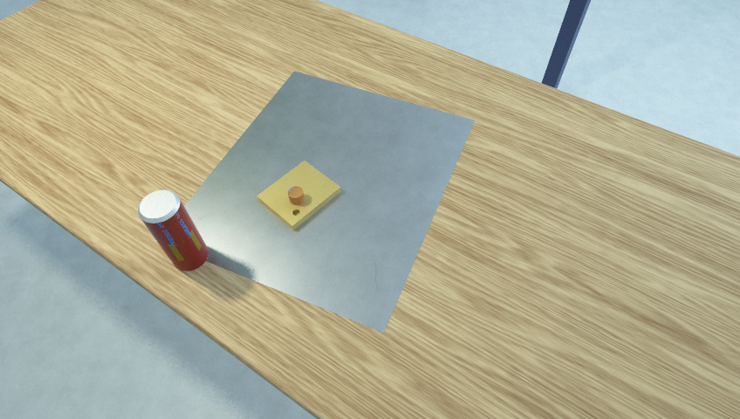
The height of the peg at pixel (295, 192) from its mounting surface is 1.8 cm.
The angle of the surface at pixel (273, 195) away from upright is 90°.
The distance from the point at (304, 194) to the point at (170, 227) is 22.1 cm.
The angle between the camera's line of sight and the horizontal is 54°.
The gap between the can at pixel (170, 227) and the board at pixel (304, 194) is 10.9 cm.
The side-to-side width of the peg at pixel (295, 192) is 2.4 cm.
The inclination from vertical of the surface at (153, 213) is 89°.
